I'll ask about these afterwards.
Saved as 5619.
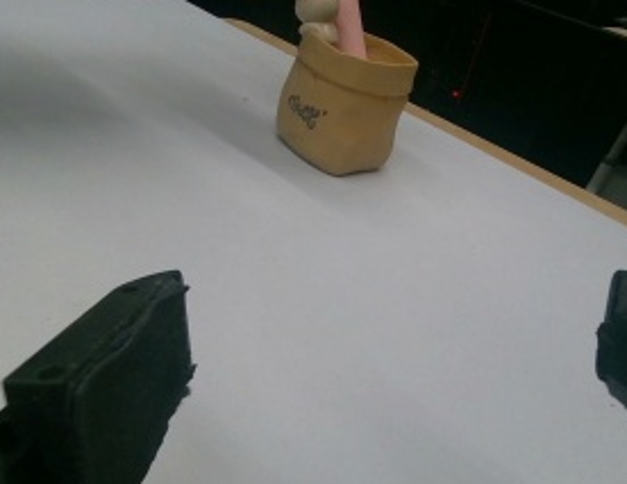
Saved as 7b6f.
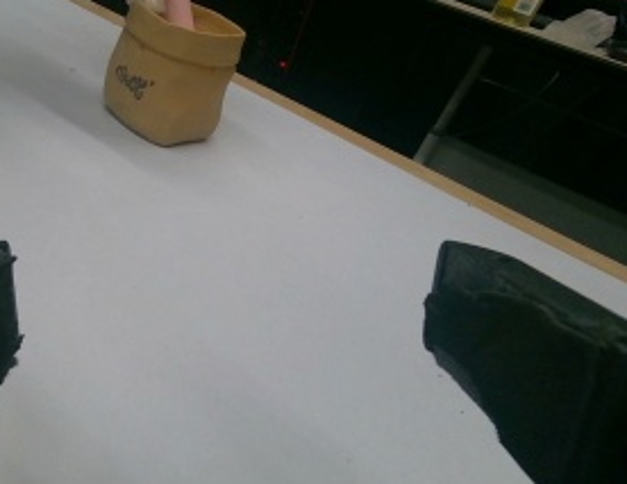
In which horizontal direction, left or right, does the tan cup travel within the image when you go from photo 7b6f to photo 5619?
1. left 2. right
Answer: 2.
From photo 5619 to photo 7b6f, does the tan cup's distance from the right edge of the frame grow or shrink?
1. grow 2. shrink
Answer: 1.
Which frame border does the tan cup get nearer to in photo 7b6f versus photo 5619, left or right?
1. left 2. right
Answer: 1.
